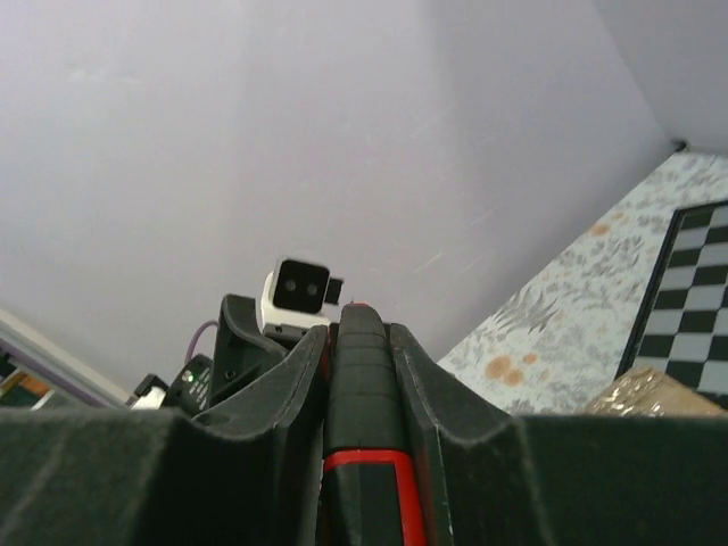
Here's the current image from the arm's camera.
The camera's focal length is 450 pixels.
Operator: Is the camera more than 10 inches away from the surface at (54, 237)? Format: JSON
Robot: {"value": true}
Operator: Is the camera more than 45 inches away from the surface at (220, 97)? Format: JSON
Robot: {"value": false}
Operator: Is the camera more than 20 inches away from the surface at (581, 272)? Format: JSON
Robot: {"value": true}
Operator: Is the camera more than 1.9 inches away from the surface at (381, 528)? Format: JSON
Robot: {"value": true}
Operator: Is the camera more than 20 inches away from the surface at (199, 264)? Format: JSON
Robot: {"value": true}
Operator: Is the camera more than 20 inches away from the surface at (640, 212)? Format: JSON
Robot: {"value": true}
